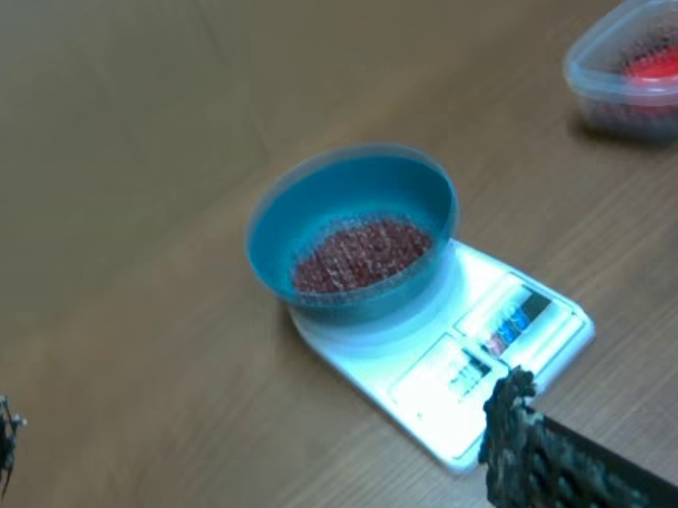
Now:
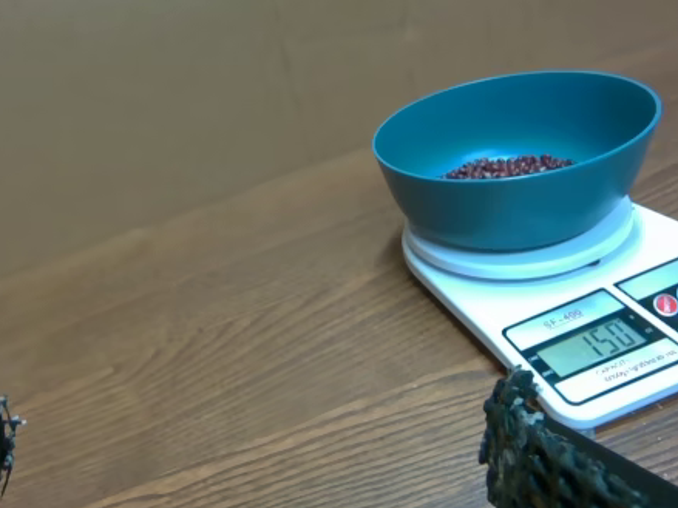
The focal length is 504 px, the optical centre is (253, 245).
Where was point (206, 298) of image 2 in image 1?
[140, 415]
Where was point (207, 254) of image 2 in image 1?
[123, 362]
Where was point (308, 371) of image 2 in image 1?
[254, 467]
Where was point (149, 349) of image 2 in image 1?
[108, 488]
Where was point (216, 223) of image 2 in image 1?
[118, 322]
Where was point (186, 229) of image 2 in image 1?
[91, 337]
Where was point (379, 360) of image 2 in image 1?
[306, 439]
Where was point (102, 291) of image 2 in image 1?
[35, 433]
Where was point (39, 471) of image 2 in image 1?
out of view
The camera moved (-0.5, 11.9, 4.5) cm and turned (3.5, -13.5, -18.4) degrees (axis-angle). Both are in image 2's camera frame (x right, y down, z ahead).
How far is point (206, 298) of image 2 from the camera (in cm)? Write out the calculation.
Match in image 1: (140, 415)
Lens distortion: small
Without the rotation = (140, 415) rotated by (-3.5, 13.5, 18.4) degrees = (206, 417)
Parallax in y = 417 - 298 = 119 px
Pixels from centre = 417 - 245 = 172 px
Depth = (focal length · move down - pixels from centre · move ahead) / parallax = (504 · 11.9 - 172 · 4.5) / 119 = (5997.6 - 774) / 119 = 5223.6 / 119 = 43.9 cm
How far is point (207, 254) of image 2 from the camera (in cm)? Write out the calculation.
Match in image 1: (123, 362)
Lens distortion: small
Without the rotation = (123, 362) rotated by (-3.5, 13.5, 18.4) degrees = (208, 362)
Parallax in y = 362 - 254 = 108 px
Pixels from centre = 362 - 245 = 117 px
Depth = (focal length · move down - pixels from centre · move ahead) / parallax = (504 · 11.9 - 117 · 4.5) / 108 = (5997.6 - 526.5) / 108 = 5471.1 / 108 = 50.7 cm
